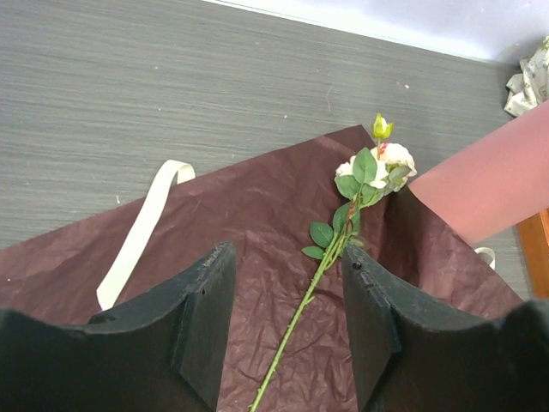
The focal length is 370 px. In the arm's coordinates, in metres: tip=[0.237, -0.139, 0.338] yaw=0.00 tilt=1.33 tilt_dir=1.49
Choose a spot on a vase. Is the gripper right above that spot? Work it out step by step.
Vase: pixel (527, 166)
Going straight down, the gripper lands at: (200, 337)
Gap right in the picture ≈ 0.271 m
Gap up in the picture ≈ 0.143 m
Picture right, in the arm's axes = (cos(yaw), sin(yaw)) = (cos(0.00), sin(0.00)) = (1.000, 0.000)
Picture up, in the arm's axes = (-sin(yaw), cos(yaw)) = (0.000, 1.000)
Move = gap right × picture right + gap up × picture up = 0.271 × (1.000, 0.000) + 0.143 × (0.000, 1.000) = (0.271, 0.143) m
New position = tip + move = (0.237, -0.139) + (0.271, 0.143) = (0.508, 0.004) m
Length of the move = √(0.271² + 0.143²) = 0.306 m
Lined up (within 0.02 m)? 0.306 ≥ 0.02, so no
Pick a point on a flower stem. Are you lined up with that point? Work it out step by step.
Flower stem: pixel (329, 252)
Going straight down, the gripper lands at: (200, 337)
Gap right in the picture ≈ 0.155 m
Gap up in the picture ≈ 0.111 m
Picture right, in the arm's axes = (cos(yaw), sin(yaw)) = (cos(0.00), sin(0.00)) = (1.000, 0.000)
Picture up, in the arm's axes = (-sin(yaw), cos(yaw)) = (0.000, 1.000)
Move = gap right × picture right + gap up × picture up = 0.155 × (1.000, 0.000) + 0.111 × (0.000, 1.000) = (0.155, 0.111) m
New position = tip + move = (0.237, -0.139) + (0.155, 0.111) = (0.392, -0.028) m
Length of the move = √(0.155² + 0.111²) = 0.191 m
Lined up (within 0.02 m)? 0.191 ≥ 0.02, so no
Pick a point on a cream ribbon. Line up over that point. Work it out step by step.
Cream ribbon: pixel (110, 287)
Going straight down, the gripper lands at: (200, 337)
Gap right in the picture ≈ -0.105 m
Gap up in the picture ≈ 0.047 m
Picture right, in the arm's axes = (cos(yaw), sin(yaw)) = (cos(0.00), sin(0.00)) = (1.000, 0.000)
Picture up, in the arm's axes = (-sin(yaw), cos(yaw)) = (0.000, 1.000)
Move = gap right × picture right + gap up × picture up = -0.105 × (1.000, 0.000) + 0.047 × (0.000, 1.000) = (-0.105, 0.047) m
New position = tip + move = (0.237, -0.139) + (-0.105, 0.047) = (0.132, -0.092) m
Length of the move = √((-0.105)² + 0.047²) = 0.115 m
Lined up before the move (within 0.02 m)? 0.115 ≥ 0.02, so no
